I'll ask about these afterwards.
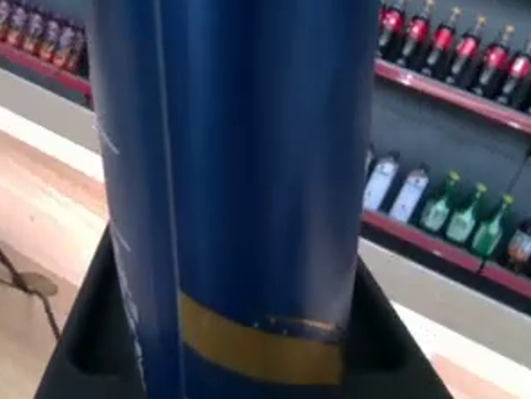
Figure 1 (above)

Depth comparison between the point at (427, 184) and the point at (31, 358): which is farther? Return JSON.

{"estimate": "point at (427, 184)"}

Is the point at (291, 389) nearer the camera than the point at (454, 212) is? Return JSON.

{"estimate": true}

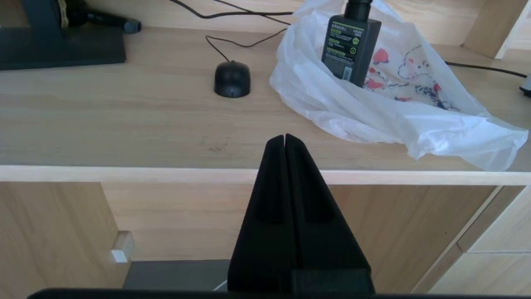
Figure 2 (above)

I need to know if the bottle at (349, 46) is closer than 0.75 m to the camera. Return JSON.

{"estimate": true}

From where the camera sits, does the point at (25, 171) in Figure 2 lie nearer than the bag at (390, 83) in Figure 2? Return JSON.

{"estimate": true}

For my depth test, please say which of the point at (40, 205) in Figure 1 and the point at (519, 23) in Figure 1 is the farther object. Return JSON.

{"estimate": "point at (519, 23) in Figure 1"}

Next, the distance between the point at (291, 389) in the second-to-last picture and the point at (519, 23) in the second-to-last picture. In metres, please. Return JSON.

{"estimate_m": 1.91}

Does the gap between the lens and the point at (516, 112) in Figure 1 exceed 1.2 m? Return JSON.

{"estimate": true}

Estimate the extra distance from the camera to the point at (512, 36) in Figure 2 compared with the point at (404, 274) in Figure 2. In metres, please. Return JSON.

{"estimate_m": 0.11}

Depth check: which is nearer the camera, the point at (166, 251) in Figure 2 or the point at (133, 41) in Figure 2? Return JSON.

{"estimate": "point at (133, 41) in Figure 2"}

